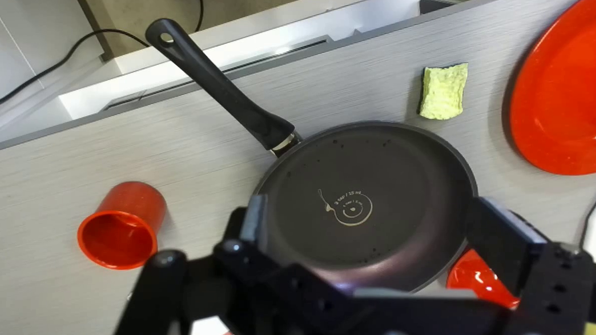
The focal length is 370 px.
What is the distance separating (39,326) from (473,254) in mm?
733

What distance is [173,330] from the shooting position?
0.280ft

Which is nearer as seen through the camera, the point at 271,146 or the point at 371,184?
the point at 271,146

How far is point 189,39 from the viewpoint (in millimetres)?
347

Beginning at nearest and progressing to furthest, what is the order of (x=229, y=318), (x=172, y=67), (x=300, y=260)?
(x=229, y=318)
(x=300, y=260)
(x=172, y=67)

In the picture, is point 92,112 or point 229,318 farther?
point 92,112

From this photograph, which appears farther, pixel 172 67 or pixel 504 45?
pixel 172 67

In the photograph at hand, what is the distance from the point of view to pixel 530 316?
82 mm

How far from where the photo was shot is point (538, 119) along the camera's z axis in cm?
49.0

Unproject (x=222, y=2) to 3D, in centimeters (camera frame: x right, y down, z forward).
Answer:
(-27.2, -59.6, 133.2)

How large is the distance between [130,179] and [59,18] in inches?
33.28

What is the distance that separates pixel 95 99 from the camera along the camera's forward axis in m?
0.916

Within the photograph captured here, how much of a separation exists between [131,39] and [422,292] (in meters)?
1.293

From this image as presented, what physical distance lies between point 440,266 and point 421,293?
0.109 m

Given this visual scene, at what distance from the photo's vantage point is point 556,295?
90 millimetres

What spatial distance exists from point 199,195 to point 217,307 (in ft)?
1.358

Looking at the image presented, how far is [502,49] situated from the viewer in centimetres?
44.6

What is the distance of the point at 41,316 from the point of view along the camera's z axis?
61.8 centimetres

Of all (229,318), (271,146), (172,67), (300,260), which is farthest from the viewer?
(172,67)

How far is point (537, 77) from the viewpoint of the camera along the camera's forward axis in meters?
0.455

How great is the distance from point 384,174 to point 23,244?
0.540m

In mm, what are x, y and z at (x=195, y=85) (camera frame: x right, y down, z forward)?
(-130, -104, 466)

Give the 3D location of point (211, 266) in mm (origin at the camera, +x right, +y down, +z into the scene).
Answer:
(-27, 31, 114)
